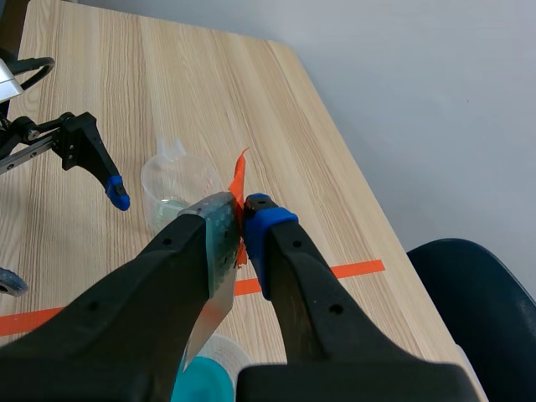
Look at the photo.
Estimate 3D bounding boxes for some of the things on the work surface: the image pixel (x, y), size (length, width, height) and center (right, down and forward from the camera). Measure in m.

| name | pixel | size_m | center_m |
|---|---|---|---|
| clear plastic cup | [173, 180] | [0.162, 0.096, 0.087] | [-0.151, -0.041, 0.453] |

